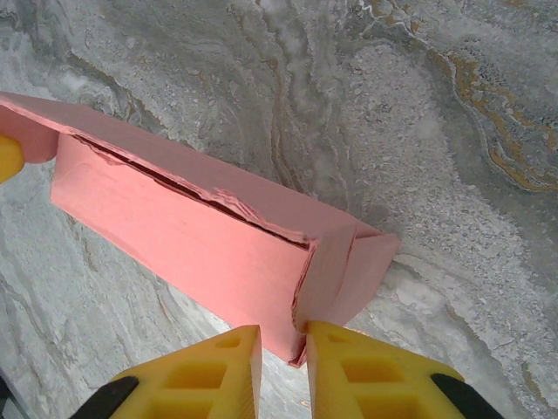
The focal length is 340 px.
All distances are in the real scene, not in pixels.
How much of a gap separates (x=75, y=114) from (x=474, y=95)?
19.6cm

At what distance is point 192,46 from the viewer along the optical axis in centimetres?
26.8

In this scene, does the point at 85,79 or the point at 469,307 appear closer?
the point at 469,307

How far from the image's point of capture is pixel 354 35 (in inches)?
8.27

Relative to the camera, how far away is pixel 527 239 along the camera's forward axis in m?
0.165

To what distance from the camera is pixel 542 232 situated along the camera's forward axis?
163 millimetres

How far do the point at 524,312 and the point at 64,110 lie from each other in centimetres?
23.6

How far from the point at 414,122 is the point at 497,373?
0.448 feet

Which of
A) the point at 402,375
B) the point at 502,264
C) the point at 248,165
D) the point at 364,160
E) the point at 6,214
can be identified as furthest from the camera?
the point at 6,214

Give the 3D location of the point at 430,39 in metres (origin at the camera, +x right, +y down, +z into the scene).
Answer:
(0.085, -0.096, 0.190)

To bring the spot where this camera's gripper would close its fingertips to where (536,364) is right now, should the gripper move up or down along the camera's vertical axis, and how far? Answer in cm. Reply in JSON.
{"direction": "down", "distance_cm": 3.8}

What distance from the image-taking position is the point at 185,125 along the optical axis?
0.875ft

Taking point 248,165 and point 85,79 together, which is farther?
point 85,79

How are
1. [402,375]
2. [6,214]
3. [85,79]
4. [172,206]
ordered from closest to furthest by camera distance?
[402,375]
[172,206]
[85,79]
[6,214]

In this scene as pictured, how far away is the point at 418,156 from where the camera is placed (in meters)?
0.190

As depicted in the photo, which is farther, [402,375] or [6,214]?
[6,214]

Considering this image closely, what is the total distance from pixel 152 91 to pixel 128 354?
220 mm

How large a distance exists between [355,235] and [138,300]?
22.7 cm

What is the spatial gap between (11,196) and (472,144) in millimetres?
442

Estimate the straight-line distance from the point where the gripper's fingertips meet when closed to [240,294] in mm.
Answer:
21

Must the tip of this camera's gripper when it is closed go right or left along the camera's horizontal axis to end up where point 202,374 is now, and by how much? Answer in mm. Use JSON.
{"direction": "left", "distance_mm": 18}

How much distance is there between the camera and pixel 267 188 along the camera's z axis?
121 mm

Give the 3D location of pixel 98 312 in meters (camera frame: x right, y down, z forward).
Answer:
(-0.161, 0.090, 0.299)

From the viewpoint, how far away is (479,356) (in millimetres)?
171

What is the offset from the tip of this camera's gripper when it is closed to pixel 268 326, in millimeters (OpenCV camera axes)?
(-5, 0, 9)

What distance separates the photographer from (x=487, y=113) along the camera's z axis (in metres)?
0.176

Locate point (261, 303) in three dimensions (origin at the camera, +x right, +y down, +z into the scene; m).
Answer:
(-0.006, 0.028, 0.101)
